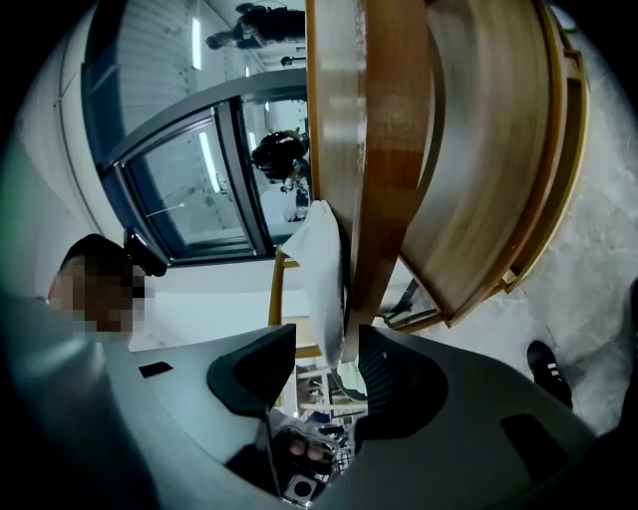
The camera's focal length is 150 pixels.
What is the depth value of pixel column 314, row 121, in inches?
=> 8.6 in
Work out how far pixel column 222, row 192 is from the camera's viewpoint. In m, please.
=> 0.729 m
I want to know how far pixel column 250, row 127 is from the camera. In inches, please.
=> 24.0 in
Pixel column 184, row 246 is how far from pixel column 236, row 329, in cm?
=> 83.8 cm
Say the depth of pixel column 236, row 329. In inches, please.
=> 45.5 in
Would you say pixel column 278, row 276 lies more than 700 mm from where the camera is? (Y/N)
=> N
